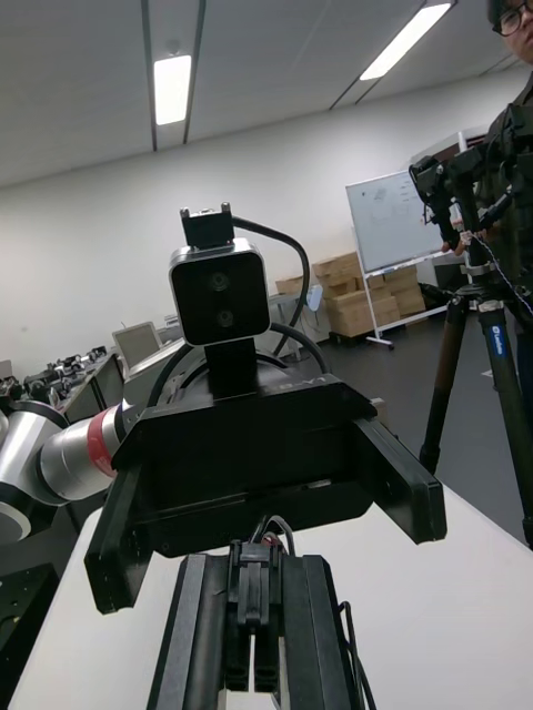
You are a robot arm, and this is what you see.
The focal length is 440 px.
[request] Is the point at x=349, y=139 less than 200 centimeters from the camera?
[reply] no
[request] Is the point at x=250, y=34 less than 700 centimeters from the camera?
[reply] yes
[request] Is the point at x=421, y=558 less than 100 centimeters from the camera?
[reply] yes
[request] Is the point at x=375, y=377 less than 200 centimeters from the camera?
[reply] no
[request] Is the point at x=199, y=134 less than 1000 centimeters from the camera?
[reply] yes
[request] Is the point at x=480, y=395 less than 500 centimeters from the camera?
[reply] yes
